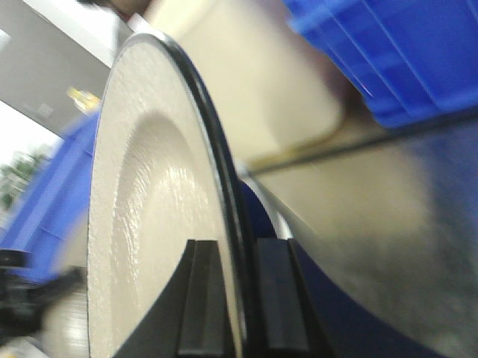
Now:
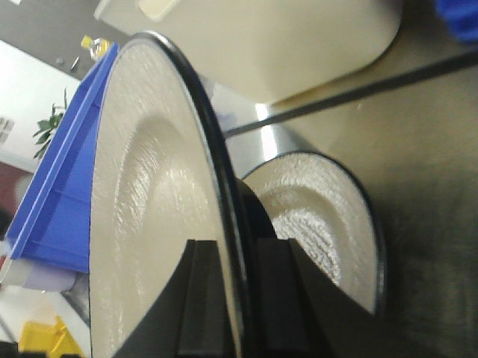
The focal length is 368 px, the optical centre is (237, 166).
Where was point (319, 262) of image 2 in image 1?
hidden
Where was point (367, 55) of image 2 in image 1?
[317, 127]
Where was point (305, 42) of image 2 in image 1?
[273, 114]
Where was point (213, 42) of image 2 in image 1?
hidden
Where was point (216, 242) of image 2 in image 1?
on the gripper
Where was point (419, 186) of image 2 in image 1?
[349, 219]
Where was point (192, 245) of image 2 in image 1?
on the gripper
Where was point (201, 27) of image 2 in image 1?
hidden
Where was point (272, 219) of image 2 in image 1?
hidden
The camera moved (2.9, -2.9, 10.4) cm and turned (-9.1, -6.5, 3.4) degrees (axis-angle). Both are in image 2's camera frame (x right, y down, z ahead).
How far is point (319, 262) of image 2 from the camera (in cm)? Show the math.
Match in image 1: hidden, so can't triangulate
Depth by eye ≈ 25.3 cm
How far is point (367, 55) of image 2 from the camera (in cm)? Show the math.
Match in image 1: (317, 127)
Lens distortion: small
Corrected for the turn = (317, 127) rotated by (9.1, 6.5, -3.4) degrees = (361, 58)
Shift in x = 361 - 367 = -6 px, too small to triangulate
Depth by eye ≈ 35.5 cm
